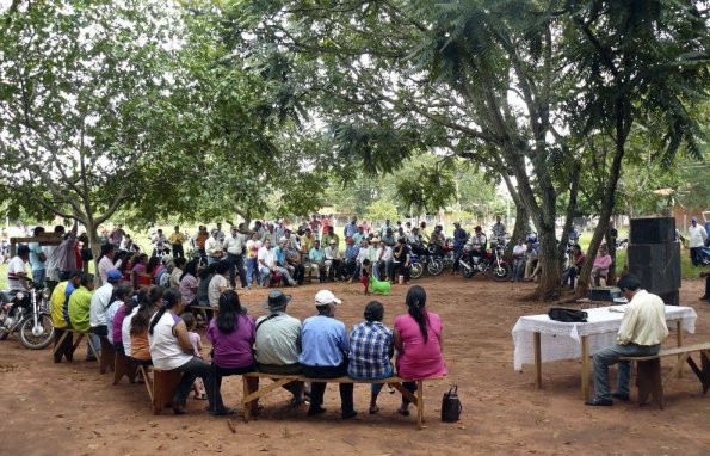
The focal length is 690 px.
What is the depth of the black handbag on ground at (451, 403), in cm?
636.3
